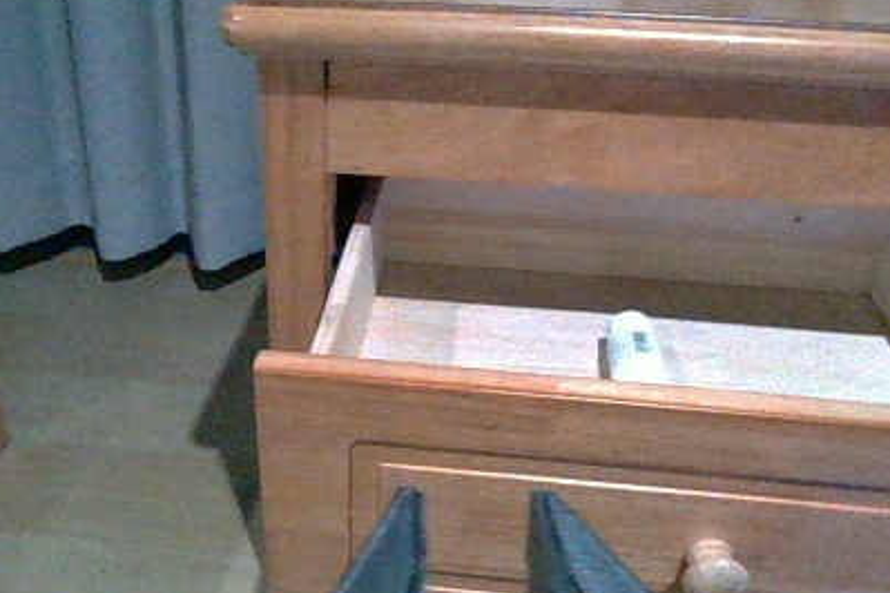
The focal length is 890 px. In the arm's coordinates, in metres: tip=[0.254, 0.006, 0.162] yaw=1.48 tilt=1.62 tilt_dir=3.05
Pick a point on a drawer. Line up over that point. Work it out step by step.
Drawer: pixel (681, 491)
Going straight down, the gripper lands: below the picture
Error right in the picture: about 0.108 m
Error up in the picture: about 0.196 m
Picture right, in the arm's axes = (cos(yaw), sin(yaw)) = (cos(1.48), sin(1.48)) = (0.091, 0.996)
Picture up, in the arm's axes = (-sin(yaw), cos(yaw)) = (-0.996, 0.091)
Move = error right * picture right + error up * picture up = 0.108 * (0.091, 0.996) + 0.196 * (-0.996, 0.091) = (-0.185, 0.125) m
Target = tip + move = (0.254, 0.006) + (-0.185, 0.125) = (0.069, 0.131) m
Distance to move = sqrt((-0.185)^2 + 0.125^2) = 0.223 m
Lined up before the move (within 0.02 m)? 0.223 >= 0.02, so no
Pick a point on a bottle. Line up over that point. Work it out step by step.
Bottle: pixel (634, 348)
Going straight down, the gripper lands: below the picture
Error right in the picture: about 0.131 m
Error up in the picture: about 0.350 m
Picture right, in the arm's axes = (cos(yaw), sin(yaw)) = (cos(1.48), sin(1.48)) = (0.091, 0.996)
Picture up, in the arm's axes = (-sin(yaw), cos(yaw)) = (-0.996, 0.091)
Move = error right * picture right + error up * picture up = 0.131 * (0.091, 0.996) + 0.350 * (-0.996, 0.091) = (-0.337, 0.162) m
Target = tip + move = (0.254, 0.006) + (-0.337, 0.162) = (-0.083, 0.168) m
Distance to move = sqrt((-0.337)^2 + 0.162^2) = 0.374 m
Lined up before the move (within 0.02 m)? 0.374 >= 0.02, so no
